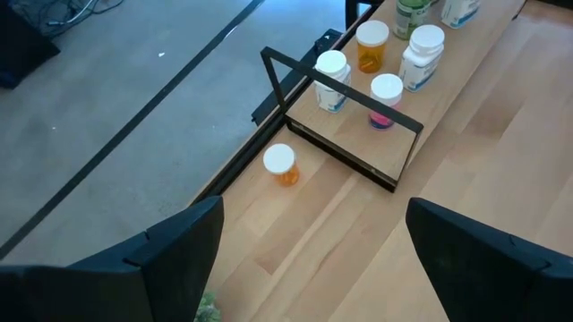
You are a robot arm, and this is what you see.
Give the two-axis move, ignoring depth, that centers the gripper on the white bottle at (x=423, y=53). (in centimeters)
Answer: right 16.2 centimetres, up 6.3 centimetres
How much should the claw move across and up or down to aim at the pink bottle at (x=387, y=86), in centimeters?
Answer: right 10.9 centimetres, up 2.4 centimetres
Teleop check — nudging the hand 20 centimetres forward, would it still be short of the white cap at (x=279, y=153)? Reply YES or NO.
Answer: YES
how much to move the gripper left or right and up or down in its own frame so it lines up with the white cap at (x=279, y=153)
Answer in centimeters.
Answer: left 2.4 centimetres, down 7.1 centimetres
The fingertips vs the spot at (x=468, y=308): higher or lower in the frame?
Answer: higher
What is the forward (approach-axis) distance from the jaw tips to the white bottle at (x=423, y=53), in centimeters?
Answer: 30.3 centimetres
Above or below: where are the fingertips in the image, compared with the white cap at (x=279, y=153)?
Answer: below
